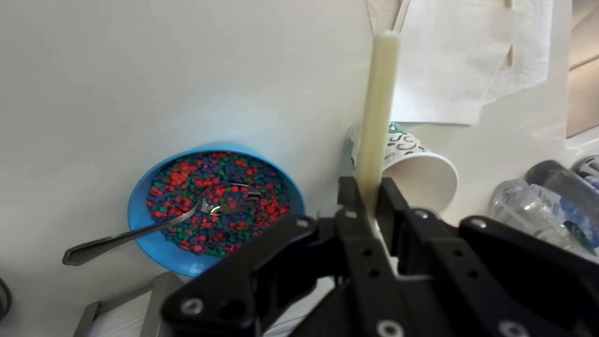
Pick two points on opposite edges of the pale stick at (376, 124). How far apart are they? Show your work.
True span ~ 1.1 cm
Edges: (362, 122), (388, 126)
Apparent span = sqrt((388 - 362)**2 + (126 - 122)**2) = 26 px
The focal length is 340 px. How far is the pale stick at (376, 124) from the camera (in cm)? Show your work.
Depth = focal length * true span / apparent span = 340 * 1.1 / 26 = 14.4 cm
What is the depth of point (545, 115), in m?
0.409
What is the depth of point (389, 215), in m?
0.143
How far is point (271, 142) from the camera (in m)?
0.383
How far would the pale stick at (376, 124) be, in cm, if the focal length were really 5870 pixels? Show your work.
Depth = focal length * true span / apparent span = 5870 * 1.1 / 26 = 248.3 cm
